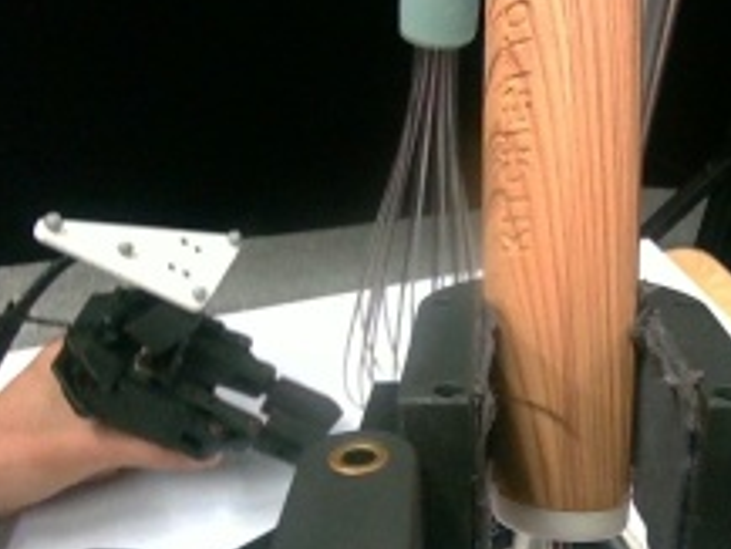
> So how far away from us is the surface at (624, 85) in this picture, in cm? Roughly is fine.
9 centimeters.
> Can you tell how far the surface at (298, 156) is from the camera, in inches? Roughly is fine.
55 inches.
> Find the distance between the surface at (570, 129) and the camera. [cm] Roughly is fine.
9 centimeters.
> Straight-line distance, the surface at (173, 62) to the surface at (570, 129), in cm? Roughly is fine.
122 centimeters.
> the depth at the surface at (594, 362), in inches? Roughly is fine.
4 inches.
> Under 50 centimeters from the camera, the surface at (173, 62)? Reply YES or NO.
NO.
